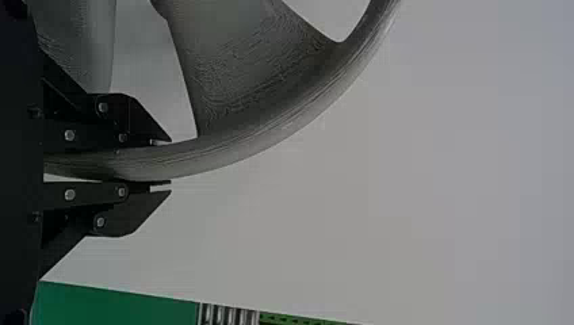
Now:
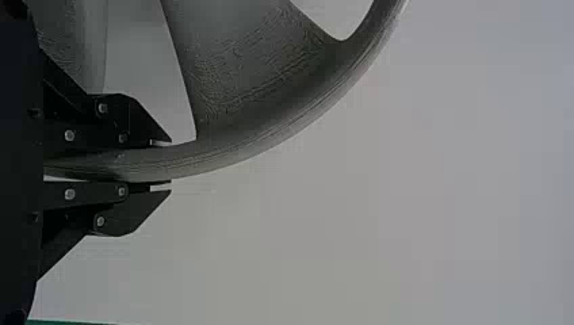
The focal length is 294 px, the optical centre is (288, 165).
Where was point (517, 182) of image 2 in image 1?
[500, 192]
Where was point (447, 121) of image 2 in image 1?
[436, 135]
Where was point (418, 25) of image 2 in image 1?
[413, 48]
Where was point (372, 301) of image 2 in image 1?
[361, 290]
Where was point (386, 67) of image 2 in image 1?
[382, 86]
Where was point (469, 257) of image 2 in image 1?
[451, 258]
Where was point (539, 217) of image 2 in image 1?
[519, 225]
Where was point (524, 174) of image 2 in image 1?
[507, 185]
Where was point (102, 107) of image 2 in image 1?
on the gripper
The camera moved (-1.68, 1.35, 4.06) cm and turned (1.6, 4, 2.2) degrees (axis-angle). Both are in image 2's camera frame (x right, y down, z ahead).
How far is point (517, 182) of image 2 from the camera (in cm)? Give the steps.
In image 1: (500, 192)
Lens distortion: small
Without the rotation = (500, 192) rotated by (-1.6, -4, -2.2) degrees = (472, 191)
Parallax in x = 472 − 517 = -45 px
Pixels from centre = 472 − 288 = 184 px
Depth = (focal length × move right − pixels from centre × move ahead) / parallax = (294 × (-1.68) − 184 × 4.06) / (-45) = (-493.92 − 747.04) / (-45) = -1240.96 / (-45) = 27.6 cm
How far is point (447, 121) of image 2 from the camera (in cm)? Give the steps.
In image 1: (436, 135)
Lens distortion: small
Without the rotation = (436, 135) rotated by (-1.6, -4, -2.2) degrees = (410, 139)
Parallax in x = 410 − 447 = -37 px
Pixels from centre = 410 − 288 = 122 px
Depth = (focal length × move right − pixels from centre × move ahead) / parallax = (294 × (-1.68) − 122 × 4.06) / (-37) = (-493.92 − 495.32) / (-37) = -989.24 / (-37) = 26.7 cm
